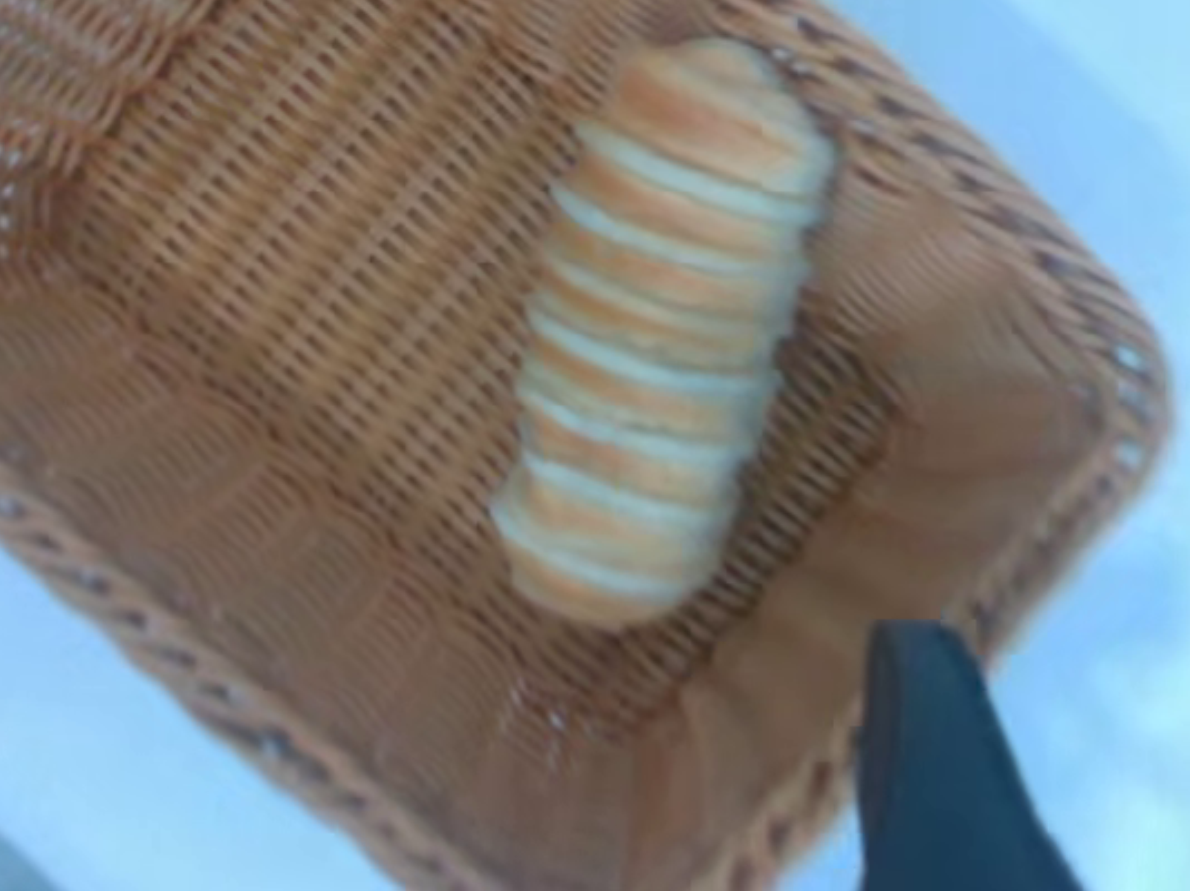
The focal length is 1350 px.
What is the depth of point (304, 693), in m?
0.313
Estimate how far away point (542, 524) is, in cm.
33.3
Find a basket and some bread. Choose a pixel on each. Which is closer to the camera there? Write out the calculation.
Basket: pixel (174, 168), depth ≈ 38.2 cm
Bread: pixel (665, 335), depth ≈ 30.6 cm
Depths: 30.6 < 38.2
Answer: bread
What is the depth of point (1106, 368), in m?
0.291
